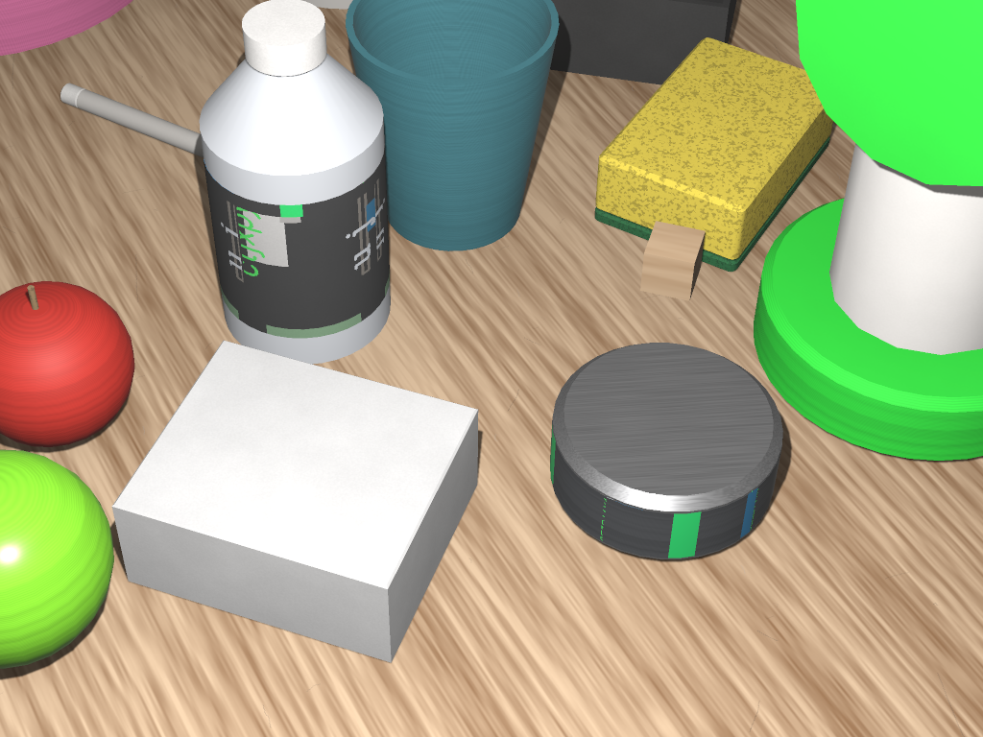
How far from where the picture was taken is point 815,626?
0.620 m

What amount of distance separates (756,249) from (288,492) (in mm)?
261

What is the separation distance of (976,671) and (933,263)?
147mm

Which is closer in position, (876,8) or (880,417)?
(876,8)

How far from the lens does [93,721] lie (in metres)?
0.588

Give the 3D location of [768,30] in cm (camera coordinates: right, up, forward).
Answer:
(13.9, 17.0, 87.7)

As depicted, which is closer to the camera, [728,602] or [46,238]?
[728,602]

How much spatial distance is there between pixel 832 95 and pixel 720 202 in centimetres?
13.3

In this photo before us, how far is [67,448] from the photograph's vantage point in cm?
67.4

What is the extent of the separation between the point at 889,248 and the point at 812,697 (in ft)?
0.549

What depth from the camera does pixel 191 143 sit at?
79.5 cm

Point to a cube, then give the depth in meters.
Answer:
(672, 260), 0.724 meters

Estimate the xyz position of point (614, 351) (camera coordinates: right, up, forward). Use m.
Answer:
(0.047, 0.006, 0.666)

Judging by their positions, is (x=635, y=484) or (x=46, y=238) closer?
(x=635, y=484)

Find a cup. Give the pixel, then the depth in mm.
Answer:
(455, 123), 695 mm

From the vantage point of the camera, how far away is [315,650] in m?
0.610

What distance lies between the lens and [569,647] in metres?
0.612

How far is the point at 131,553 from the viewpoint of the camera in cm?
61.5

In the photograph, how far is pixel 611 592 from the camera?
629mm
